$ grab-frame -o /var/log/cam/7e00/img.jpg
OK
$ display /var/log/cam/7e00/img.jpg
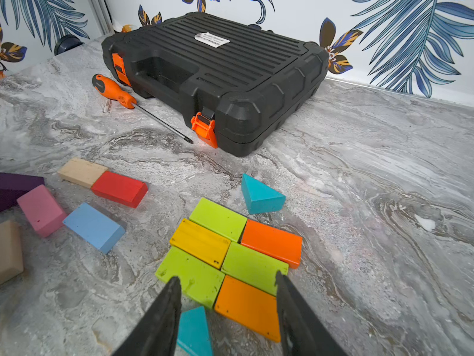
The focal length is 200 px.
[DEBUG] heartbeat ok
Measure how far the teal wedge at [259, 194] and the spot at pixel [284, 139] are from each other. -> 14.5 cm.
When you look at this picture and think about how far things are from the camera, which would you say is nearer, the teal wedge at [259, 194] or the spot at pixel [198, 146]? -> The teal wedge at [259, 194].
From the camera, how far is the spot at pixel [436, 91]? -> 45.4 cm.
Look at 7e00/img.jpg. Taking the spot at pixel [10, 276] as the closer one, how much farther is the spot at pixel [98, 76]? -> 17.7 cm.
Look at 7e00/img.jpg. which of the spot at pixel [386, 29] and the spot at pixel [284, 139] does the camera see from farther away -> The spot at pixel [386, 29].
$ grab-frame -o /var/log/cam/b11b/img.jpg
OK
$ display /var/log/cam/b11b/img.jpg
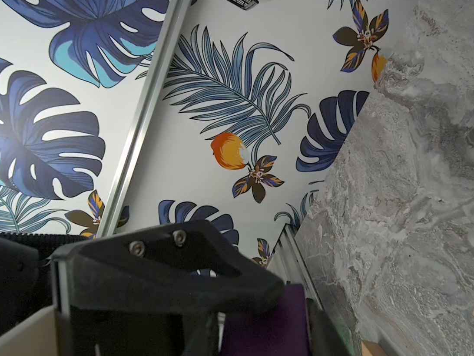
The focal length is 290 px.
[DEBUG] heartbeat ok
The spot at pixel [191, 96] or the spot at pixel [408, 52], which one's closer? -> The spot at pixel [408, 52].
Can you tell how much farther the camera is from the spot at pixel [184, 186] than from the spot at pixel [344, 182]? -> 12.2 cm.
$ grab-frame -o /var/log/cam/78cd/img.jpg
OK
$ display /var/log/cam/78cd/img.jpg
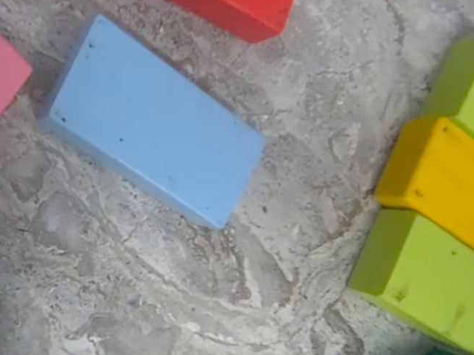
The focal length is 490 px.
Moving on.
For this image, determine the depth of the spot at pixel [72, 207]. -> 13.8 cm.
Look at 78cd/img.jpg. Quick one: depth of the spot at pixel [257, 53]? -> 17.2 cm.
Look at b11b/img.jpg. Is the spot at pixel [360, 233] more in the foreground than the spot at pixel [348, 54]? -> Yes.
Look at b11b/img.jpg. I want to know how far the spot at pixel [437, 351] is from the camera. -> 30.1 cm.
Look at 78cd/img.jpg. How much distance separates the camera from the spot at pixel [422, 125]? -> 19.8 cm.
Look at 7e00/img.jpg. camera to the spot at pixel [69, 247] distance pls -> 20.8 cm.
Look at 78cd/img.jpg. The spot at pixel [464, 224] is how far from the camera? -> 20.3 cm.
